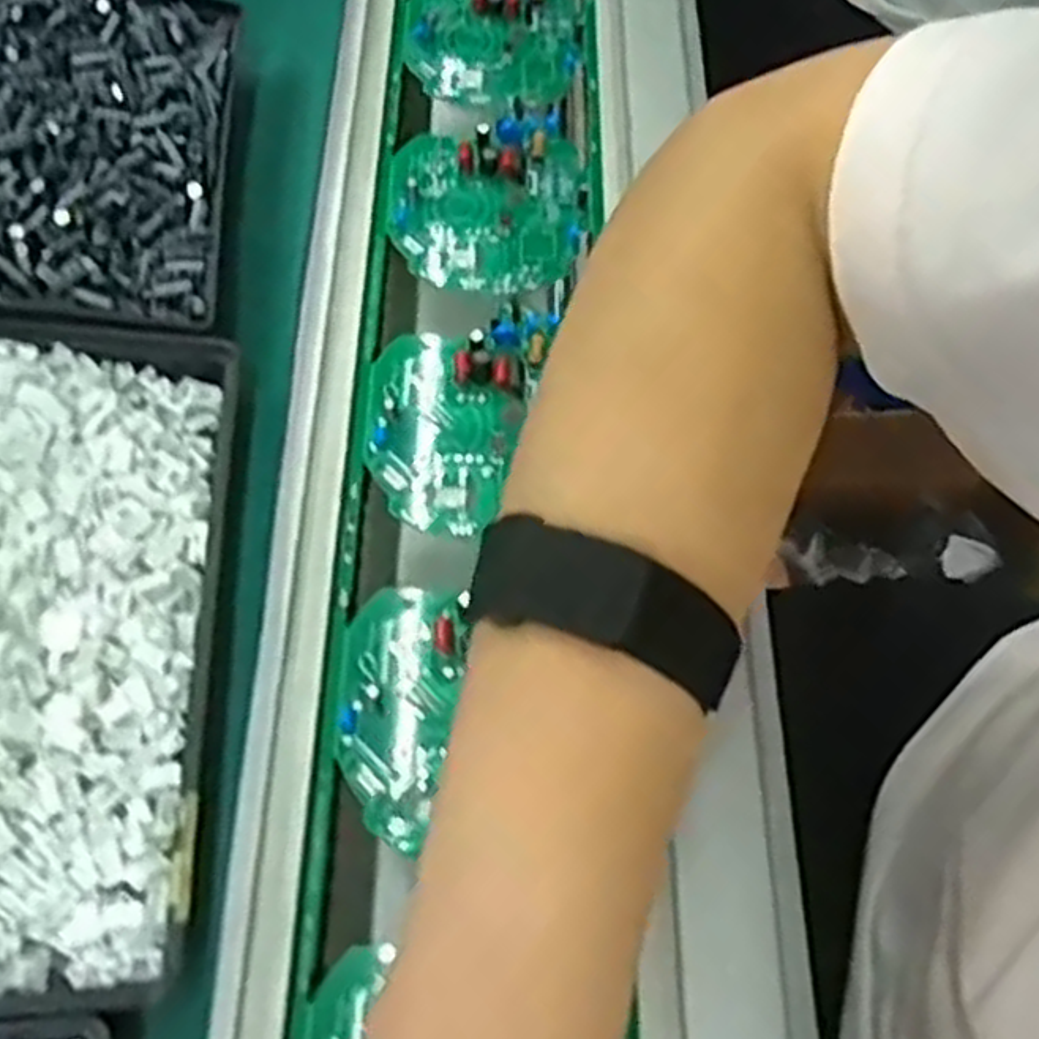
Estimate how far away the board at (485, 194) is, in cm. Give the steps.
Opposite edges: (385, 198), (585, 198)
True span ≈ 8.5 cm
Span in the image = 585 - 385 = 200 px
Focal length ≈ 1050 px
Distance = focal length · true span / span in the image = 1050 · 8.5 / 200 = 44.6 cm
